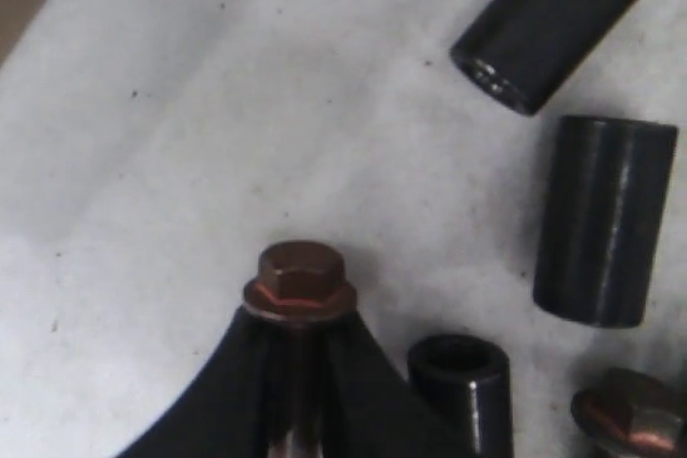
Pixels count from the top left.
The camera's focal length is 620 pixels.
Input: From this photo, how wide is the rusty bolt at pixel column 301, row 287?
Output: 1.7 centimetres
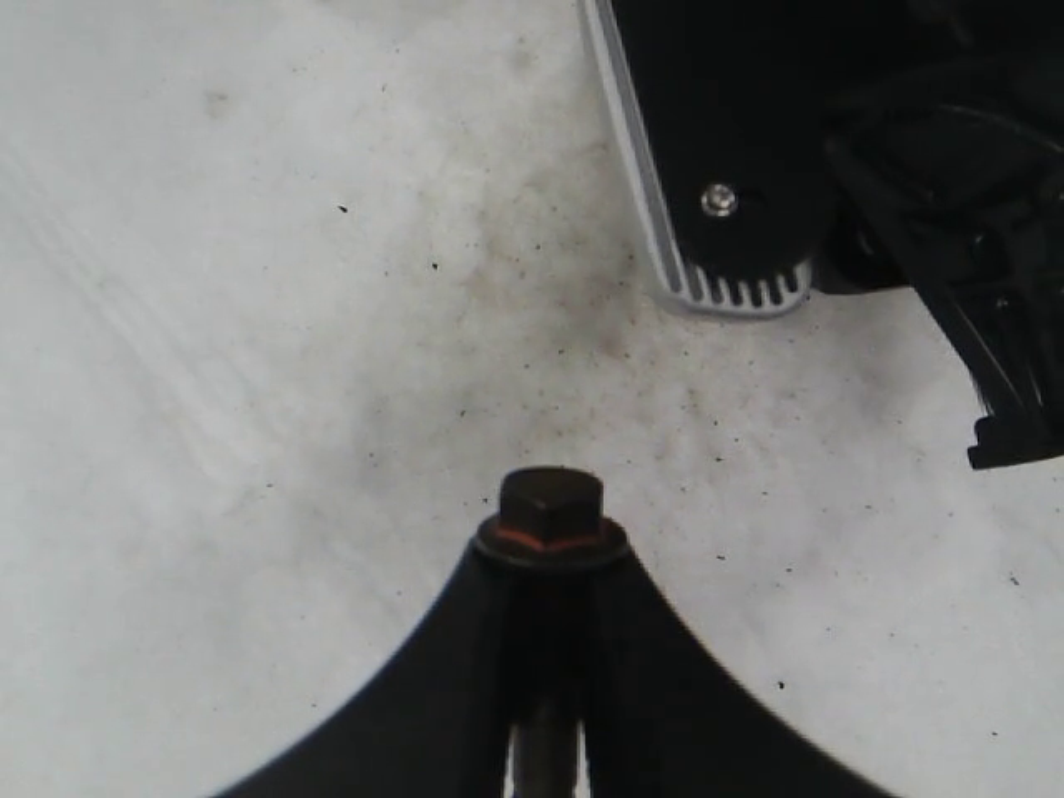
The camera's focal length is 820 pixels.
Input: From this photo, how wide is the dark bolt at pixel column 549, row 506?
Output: 1.3 centimetres
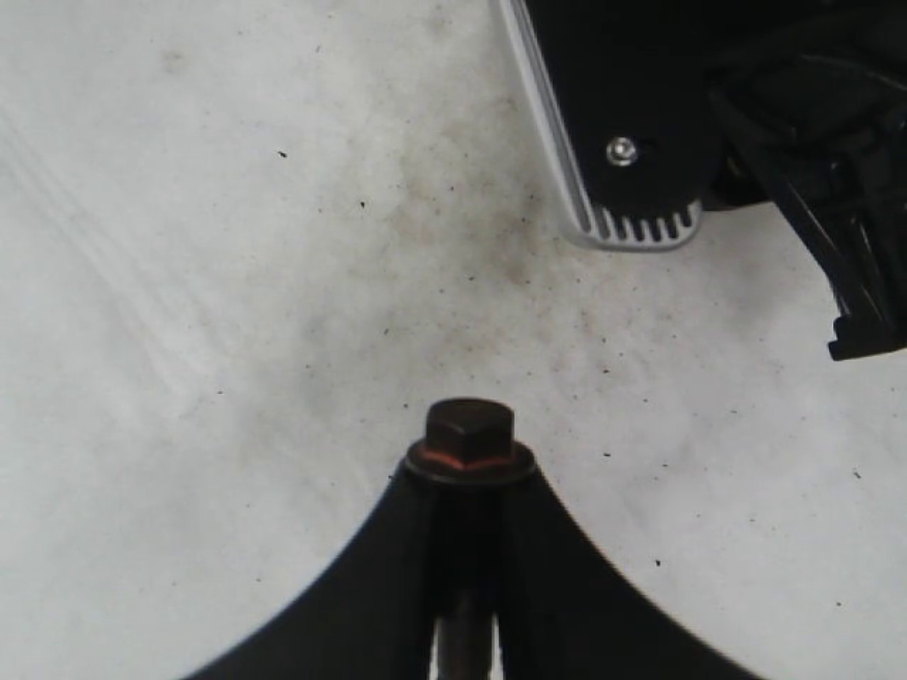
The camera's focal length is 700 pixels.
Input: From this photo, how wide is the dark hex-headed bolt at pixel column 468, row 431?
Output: 1.3 centimetres
